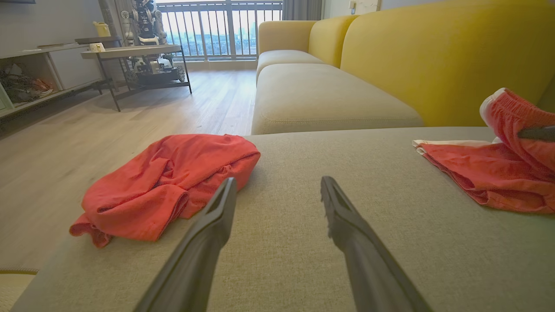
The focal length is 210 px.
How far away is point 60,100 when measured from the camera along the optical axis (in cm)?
209.2

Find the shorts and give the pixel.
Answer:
(490, 173)

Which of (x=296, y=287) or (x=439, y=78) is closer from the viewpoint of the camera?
(x=296, y=287)

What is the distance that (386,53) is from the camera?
3.120 ft

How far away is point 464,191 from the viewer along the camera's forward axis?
0.913 ft

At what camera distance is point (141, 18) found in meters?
2.196

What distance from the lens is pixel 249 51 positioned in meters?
3.597

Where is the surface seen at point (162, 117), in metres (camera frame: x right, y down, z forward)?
(-0.891, -0.373, 1.632)

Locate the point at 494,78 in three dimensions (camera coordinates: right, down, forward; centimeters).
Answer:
(60.4, -24.2, 55.7)

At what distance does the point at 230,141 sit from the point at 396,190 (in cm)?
24.0

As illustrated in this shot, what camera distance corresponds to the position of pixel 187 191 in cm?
25.0

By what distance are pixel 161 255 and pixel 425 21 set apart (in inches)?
40.28

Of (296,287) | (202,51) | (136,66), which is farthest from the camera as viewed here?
(202,51)

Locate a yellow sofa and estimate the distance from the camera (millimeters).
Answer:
[433,56], 681 millimeters

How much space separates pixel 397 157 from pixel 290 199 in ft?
0.688

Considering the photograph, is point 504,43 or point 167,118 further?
point 167,118

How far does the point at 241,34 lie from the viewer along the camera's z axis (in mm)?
3453

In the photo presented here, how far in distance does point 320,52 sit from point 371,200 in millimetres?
2091

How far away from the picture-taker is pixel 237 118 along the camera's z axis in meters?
1.603
